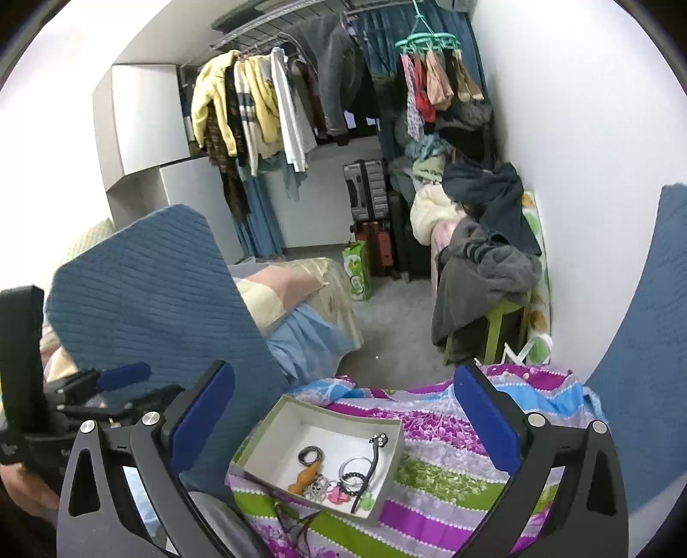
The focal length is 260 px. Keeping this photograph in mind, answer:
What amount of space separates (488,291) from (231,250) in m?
2.514

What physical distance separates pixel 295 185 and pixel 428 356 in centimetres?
145.9

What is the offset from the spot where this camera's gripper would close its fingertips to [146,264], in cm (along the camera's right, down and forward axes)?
(-31.1, -7.2, 20.4)

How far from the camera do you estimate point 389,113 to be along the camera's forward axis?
1.387 meters

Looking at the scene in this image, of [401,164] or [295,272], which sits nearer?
[295,272]

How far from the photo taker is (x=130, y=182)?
5.526 ft

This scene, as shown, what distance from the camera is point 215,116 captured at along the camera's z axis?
121.3 cm

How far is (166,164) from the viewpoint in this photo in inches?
67.55

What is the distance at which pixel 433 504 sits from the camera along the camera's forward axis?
1.025 feet

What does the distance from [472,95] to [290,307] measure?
1232 mm

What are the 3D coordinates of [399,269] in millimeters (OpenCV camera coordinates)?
(412, -121, 1872)

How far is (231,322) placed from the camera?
0.486m

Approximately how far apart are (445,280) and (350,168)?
3.388ft

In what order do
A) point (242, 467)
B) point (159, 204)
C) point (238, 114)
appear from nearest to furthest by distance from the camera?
point (242, 467) < point (238, 114) < point (159, 204)

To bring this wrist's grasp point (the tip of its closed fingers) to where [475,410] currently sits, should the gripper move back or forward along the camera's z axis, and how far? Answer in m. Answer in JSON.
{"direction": "back", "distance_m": 0.045}

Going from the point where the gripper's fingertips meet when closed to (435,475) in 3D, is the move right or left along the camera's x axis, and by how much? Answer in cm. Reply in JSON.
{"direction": "right", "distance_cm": 16.6}

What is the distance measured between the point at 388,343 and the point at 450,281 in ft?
1.839

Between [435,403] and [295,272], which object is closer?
[435,403]

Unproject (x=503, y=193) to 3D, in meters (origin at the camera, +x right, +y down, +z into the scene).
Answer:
(0.689, -0.398, 0.924)

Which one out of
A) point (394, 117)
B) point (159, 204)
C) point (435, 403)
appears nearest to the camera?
point (435, 403)

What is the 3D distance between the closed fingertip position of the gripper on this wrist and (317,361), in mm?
689

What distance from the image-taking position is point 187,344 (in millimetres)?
389

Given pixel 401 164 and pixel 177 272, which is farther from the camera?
pixel 401 164

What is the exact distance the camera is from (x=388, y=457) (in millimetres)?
422

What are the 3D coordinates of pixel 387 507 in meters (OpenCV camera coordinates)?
(0.078, 0.378, 0.329)

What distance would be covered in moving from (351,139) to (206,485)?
2.325 metres

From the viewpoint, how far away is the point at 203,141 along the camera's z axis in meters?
1.325
